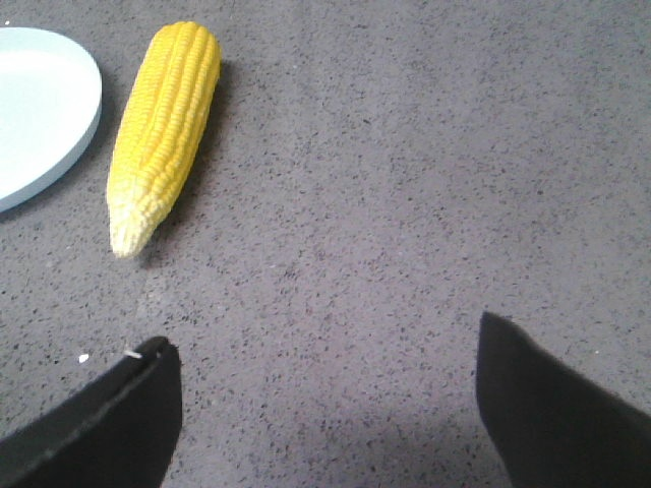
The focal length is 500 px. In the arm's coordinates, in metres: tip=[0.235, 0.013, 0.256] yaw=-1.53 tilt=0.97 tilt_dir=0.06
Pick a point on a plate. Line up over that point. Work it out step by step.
Plate: at (51, 80)
Spot straight below the gripper: (348, 480)
Gap right in the image ~ -0.215 m
Gap up in the image ~ 0.278 m
Image right, in the arm's axes = (cos(yaw), sin(yaw)) = (cos(-1.53), sin(-1.53)) = (0.041, -0.999)
Image up, in the arm's axes = (-sin(yaw), cos(yaw)) = (0.999, 0.041)
Move = gap right * image right + gap up * image up = -0.215 * (0.041, -0.999) + 0.278 * (0.999, 0.041) = (0.269, 0.226) m
Target = tip + move = (0.235, 0.013) + (0.269, 0.226) = (0.504, 0.239) m
Length of the move = sqrt(0.269**2 + 0.226**2) = 0.351 m
Lined up to begin with (within 0.02 m)? 0.351 >= 0.02, so no
